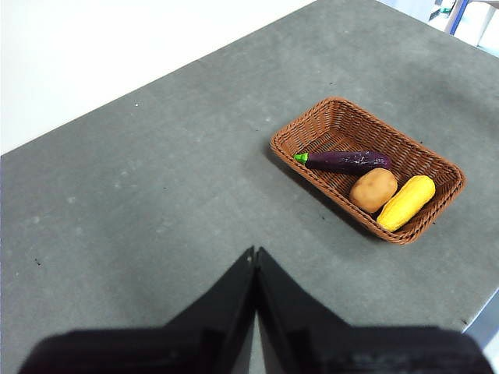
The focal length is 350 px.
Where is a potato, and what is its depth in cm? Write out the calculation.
Pixel: (375, 187)
Edges: (357, 205), (390, 172)
Apparent size = sqrt((390 - 357)**2 + (205 - 172)**2) = 47 px
Physical size ~ 7.8 cm
Distance = focal length * physical size / apparent size = 350 * 7.8 / 47 = 58.1 cm
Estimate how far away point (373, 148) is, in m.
0.684
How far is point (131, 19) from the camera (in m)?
0.734
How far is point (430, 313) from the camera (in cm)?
51.6
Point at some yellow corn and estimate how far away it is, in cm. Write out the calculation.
Pixel: (416, 192)
Edges: (383, 227), (430, 178)
Apparent size = sqrt((430 - 383)**2 + (227 - 178)**2) = 68 px
Physical size ~ 11.3 cm
Distance = focal length * physical size / apparent size = 350 * 11.3 / 68 = 58.2 cm
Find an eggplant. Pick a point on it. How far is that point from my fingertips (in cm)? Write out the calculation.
Where the fingertips would meet: pixel (255, 259), depth ~ 13.3 cm
Eggplant: pixel (345, 163), depth ~ 63.1 cm
Forward = object depth - fingertip depth = 63.1 - 13.3 = 49.8 cm
Right of the fingertips ~ 16.1 cm
Down from the fingertips ~ -7.0 cm
Straight-line distance = sqrt(forward**2 + right**2 + down**2) = sqrt(49.8**2 + 16.1**2 + (-7.0)**2) = 52.8 cm
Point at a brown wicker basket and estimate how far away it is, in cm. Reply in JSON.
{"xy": [335, 125], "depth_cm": 73.2}
